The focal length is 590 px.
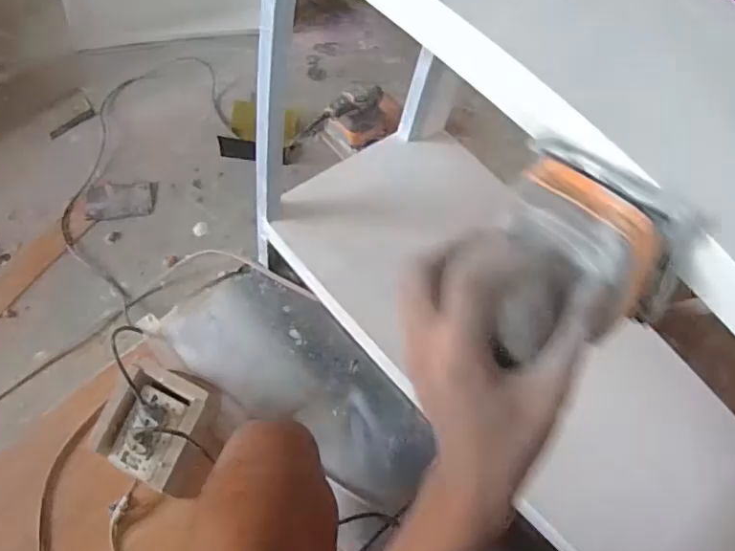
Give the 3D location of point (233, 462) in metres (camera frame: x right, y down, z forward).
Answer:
(-0.149, 0.198, 0.600)

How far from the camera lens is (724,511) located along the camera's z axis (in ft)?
2.391

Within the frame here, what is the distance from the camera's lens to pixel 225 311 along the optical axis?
3.000 feet

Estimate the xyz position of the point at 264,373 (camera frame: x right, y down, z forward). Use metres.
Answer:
(-0.158, 0.146, 0.871)

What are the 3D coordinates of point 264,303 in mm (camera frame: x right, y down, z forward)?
(-165, 44, 926)

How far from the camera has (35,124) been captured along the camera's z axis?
1.161 metres

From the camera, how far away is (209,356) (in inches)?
34.53

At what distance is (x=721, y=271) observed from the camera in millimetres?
291

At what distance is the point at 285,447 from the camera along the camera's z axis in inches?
24.46

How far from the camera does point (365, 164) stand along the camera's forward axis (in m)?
0.913

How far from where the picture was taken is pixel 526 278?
269 mm

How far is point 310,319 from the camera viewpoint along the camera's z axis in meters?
0.907
